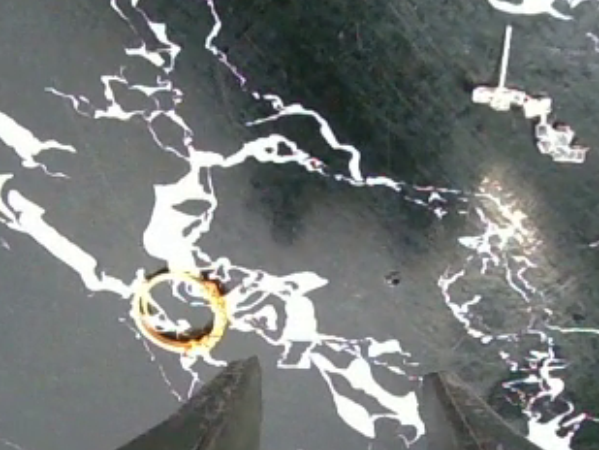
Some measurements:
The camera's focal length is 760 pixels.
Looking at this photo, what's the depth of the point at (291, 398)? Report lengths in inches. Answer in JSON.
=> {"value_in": 7.6}
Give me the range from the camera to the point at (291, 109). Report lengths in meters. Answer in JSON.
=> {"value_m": 0.157}
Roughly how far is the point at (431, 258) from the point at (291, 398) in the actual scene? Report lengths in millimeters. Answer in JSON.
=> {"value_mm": 54}
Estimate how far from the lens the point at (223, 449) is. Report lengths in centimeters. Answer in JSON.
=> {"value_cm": 10.4}
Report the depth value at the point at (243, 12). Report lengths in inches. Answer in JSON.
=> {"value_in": 5.9}
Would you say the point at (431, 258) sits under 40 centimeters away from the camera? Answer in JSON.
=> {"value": true}
